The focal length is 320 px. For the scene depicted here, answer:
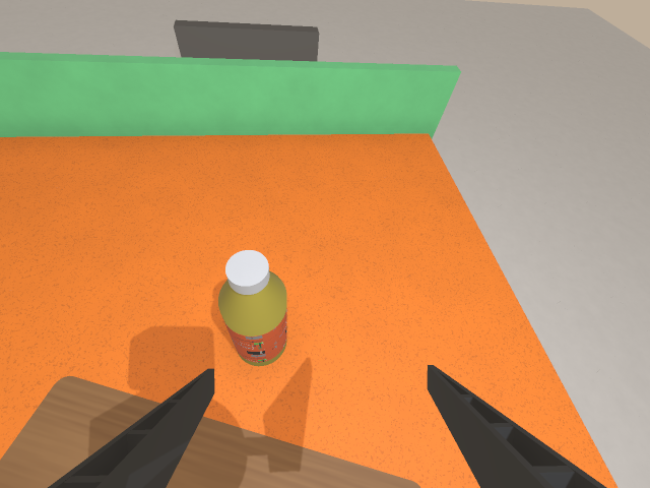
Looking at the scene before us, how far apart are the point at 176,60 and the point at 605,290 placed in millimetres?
2013

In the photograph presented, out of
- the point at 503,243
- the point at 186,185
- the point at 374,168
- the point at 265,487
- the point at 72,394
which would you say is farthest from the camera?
the point at 503,243

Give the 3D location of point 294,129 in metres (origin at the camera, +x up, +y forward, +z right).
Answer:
(0.201, 0.557, -0.055)

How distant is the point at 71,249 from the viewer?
1.283 ft

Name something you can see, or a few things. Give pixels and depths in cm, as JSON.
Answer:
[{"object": "bottle", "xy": [254, 308], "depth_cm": 23.7}]

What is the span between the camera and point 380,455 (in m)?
0.298

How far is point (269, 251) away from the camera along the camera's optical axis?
1.370ft

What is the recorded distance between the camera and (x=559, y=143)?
2.277m

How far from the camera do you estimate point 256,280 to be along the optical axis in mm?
219

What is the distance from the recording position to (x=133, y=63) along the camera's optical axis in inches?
17.12

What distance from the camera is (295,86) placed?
1.624 ft

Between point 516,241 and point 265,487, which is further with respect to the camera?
point 516,241

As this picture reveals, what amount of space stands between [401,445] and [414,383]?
0.198ft

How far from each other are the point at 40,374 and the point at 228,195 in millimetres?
288

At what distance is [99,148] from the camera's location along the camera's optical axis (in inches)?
19.56

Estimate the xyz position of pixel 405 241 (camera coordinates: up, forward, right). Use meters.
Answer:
(0.004, 0.450, 0.115)

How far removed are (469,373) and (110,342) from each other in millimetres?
389

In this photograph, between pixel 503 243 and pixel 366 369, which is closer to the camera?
pixel 366 369
